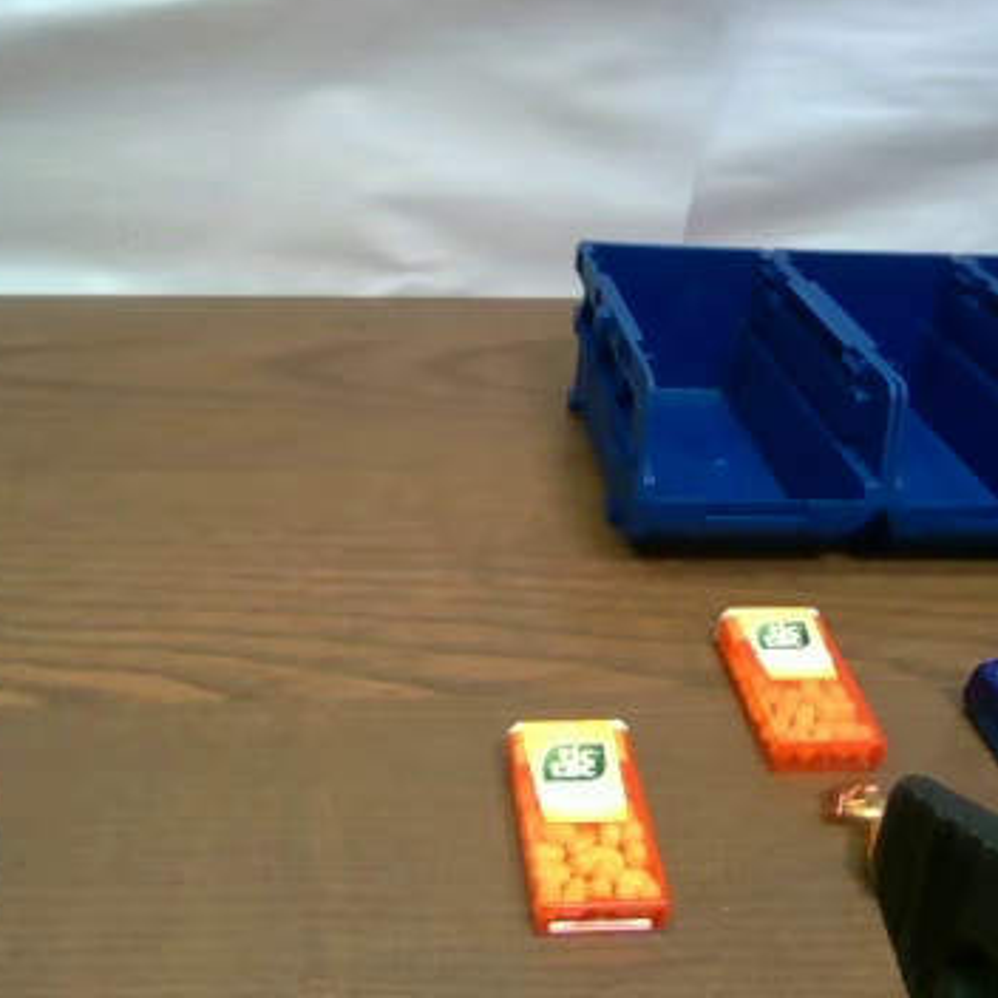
> Taking min over x of the image's centre point and the blue tray at 903,398, which would be picked, the centre or the object?
The centre.
> Would the blue tray at 903,398 get closer to the centre if the camera's view shifted right?
Yes.
